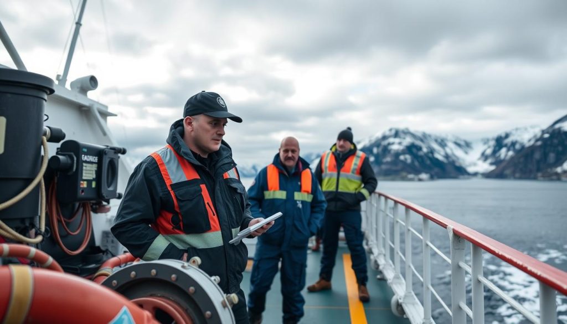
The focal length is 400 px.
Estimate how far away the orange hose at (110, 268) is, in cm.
260.7
